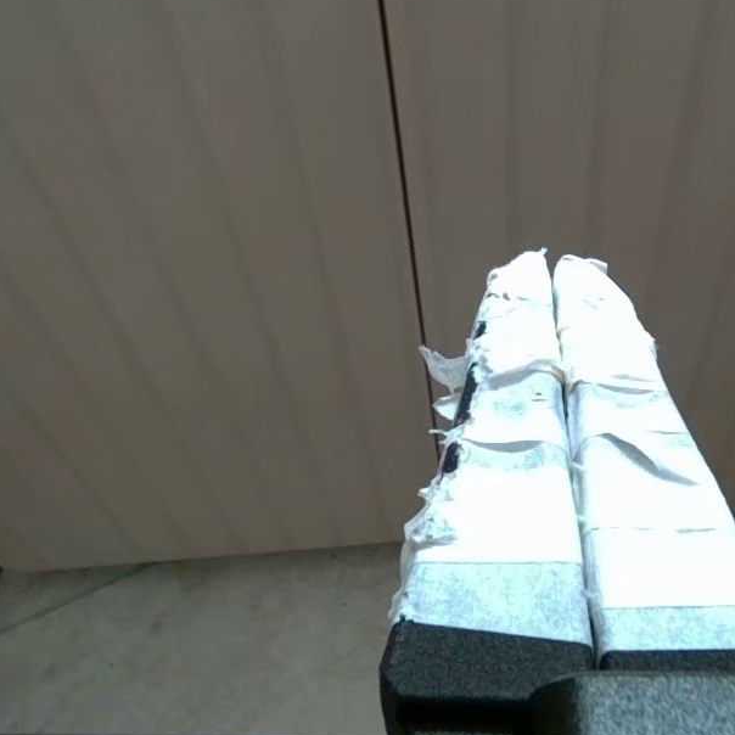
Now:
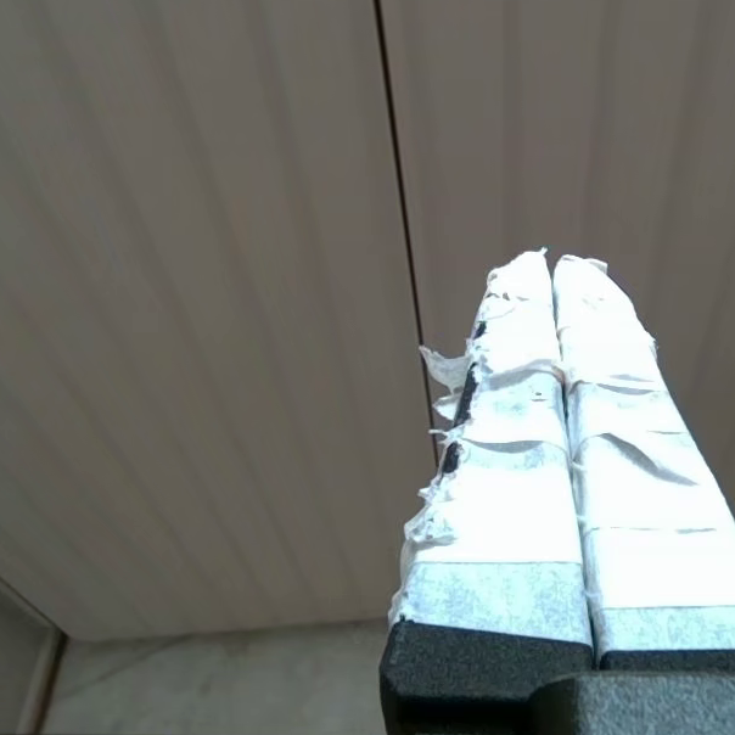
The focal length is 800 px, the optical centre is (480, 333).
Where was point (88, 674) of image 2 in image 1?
[22, 610]
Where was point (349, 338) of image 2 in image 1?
[301, 106]
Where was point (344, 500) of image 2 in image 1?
[309, 372]
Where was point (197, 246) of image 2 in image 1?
out of view
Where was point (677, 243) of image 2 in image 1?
out of view
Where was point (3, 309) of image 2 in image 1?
out of view
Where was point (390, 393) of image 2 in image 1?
[357, 202]
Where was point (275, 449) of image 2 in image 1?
[217, 290]
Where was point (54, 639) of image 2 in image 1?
out of view
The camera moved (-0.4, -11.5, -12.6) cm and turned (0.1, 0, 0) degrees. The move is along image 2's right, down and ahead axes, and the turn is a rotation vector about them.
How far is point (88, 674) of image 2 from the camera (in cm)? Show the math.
In image 1: (22, 610)
Lens distortion: small
With the camera's turn undone = (22, 610) rotated by (-0.1, 0, 0) degrees = (22, 612)
Parallax in x = 22 - 88 = -66 px
Pixels from centre = 22 - 480 = -458 px
Depth = (focal length · move right - pixels from centre · move ahead) / parallax = (800 · (-0.4) - (-458) · (-12.6)) / (-66) = (-320 - 5770.8) / (-66) = -6090.8 / (-66) = 92.3 cm
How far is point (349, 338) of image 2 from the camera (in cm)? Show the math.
In image 1: (301, 106)
Lens distortion: small
With the camera's turn undone = (301, 106) rotated by (-0.1, 0, 0) degrees = (301, 108)
Parallax in y = 108 - 338 = -230 px
Pixels from centre = 108 - 333 = -225 px
Depth = (focal length · move down - pixels from centre · move ahead) / parallax = (800 · (-11.5) - (-225) · (-12.6)) / (-230) = (-9200 - 2835) / (-230) = -12035 / (-230) = 52.3 cm
